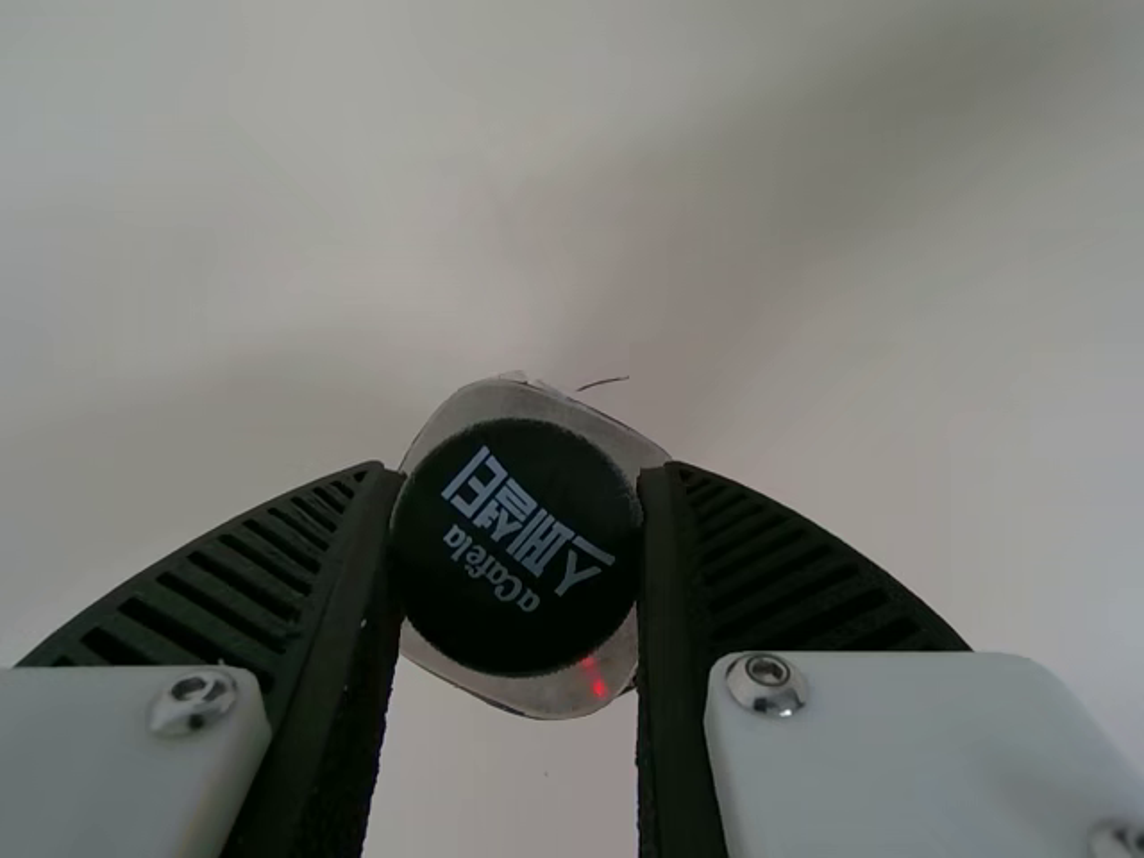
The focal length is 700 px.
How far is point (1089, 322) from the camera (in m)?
0.302
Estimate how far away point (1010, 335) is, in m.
0.301
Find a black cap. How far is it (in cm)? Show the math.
Location: (513, 537)
Endpoints: (506, 675), (522, 421)
Span in pixels = √((522 - 506)² + (675 - 421)²) = 255 px
Physical span ≈ 3.9 cm
Depth = focal length · physical span / span in pixels = 700 · 3.9 / 255 = 10.7 cm
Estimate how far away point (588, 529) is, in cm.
10.7
